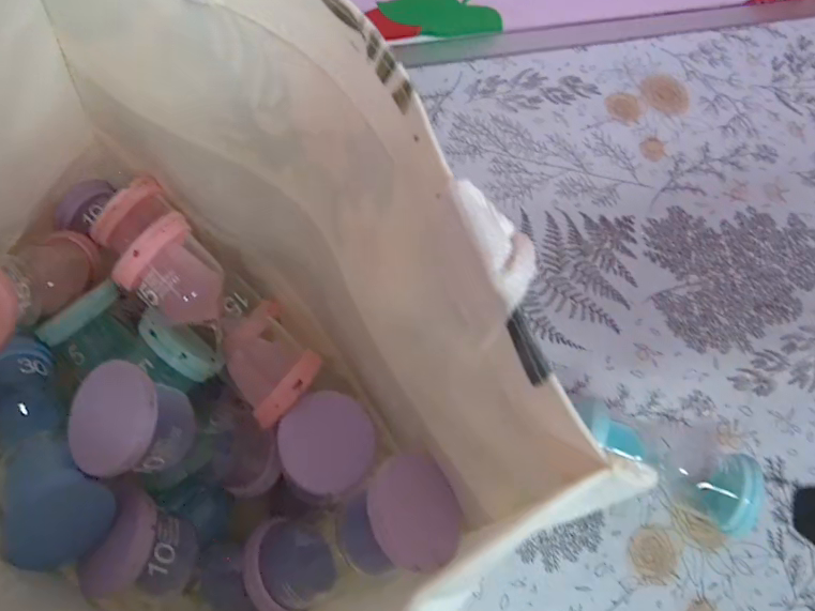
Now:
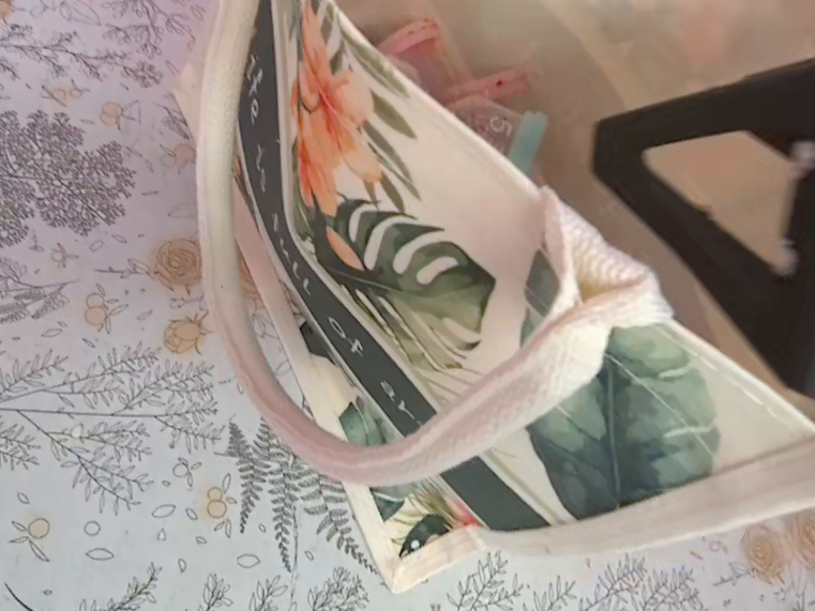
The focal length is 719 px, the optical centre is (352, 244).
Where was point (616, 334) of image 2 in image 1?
moved
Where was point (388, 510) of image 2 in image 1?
out of view
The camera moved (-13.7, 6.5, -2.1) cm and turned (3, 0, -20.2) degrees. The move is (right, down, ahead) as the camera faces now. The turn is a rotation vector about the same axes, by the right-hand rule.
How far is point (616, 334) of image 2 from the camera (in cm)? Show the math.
Match in image 1: it moved, so can't triangulate
Depth ≈ 14.2 cm
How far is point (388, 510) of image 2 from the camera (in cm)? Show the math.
Match in image 1: out of view, so can't triangulate
Depth ≈ 35.7 cm
